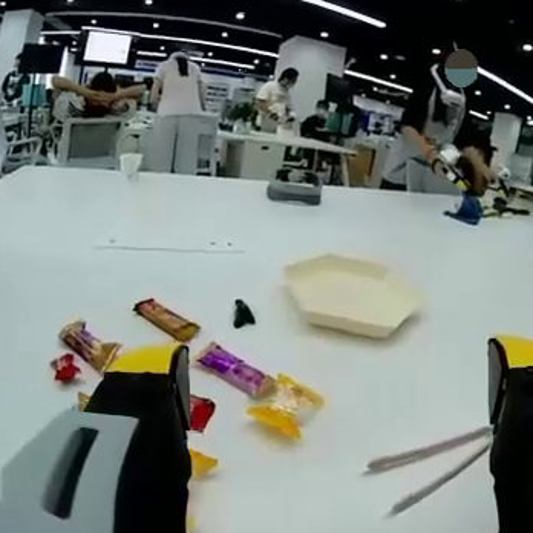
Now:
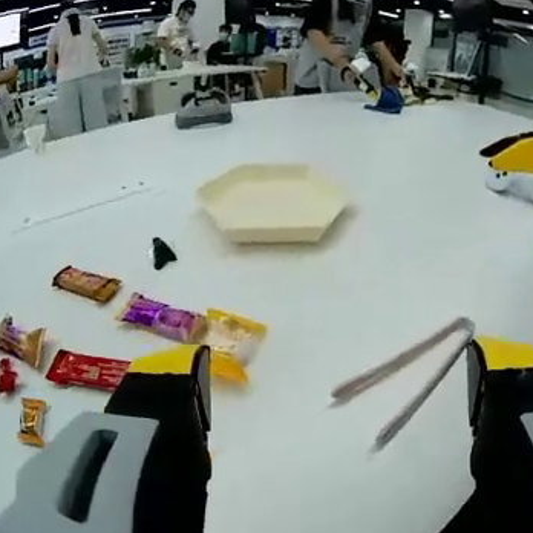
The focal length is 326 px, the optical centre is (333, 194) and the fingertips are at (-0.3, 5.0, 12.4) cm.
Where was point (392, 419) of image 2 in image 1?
[411, 493]
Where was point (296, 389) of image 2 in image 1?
[339, 455]
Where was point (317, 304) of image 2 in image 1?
[373, 391]
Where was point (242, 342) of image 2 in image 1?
[304, 407]
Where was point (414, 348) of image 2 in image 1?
[442, 443]
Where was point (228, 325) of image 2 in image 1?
[294, 391]
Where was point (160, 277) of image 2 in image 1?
[237, 335]
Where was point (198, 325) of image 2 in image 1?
[267, 384]
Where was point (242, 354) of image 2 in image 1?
[301, 417]
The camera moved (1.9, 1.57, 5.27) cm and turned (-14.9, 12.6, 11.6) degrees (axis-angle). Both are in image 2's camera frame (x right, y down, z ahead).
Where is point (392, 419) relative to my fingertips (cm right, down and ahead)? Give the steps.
In image 1: (411, 493)
Lens distortion: too large to triangulate
Depth by eye ≈ 18.6 cm
Right of the camera ≈ 4.1 cm
Down from the camera ≈ 15.7 cm
From the fingertips = (right, down, depth) - fingertips = (4.1, 15.7, 18.6) - (-0.3, 5.0, 12.4) = (4.4, 10.7, 6.2) cm
Between the fingers? no
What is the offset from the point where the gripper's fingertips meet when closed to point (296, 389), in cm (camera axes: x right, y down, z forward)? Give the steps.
In image 1: (339, 455)
Lens distortion: too large to triangulate
Depth by eye ≈ 20.6 cm
Right of the camera ≈ -2.7 cm
Down from the camera ≈ 14.2 cm
From the fingertips = (right, down, depth) - fingertips = (-2.7, 14.2, 20.6) - (-0.3, 5.0, 12.4) = (-2.4, 9.2, 8.2) cm
Between the fingers? no
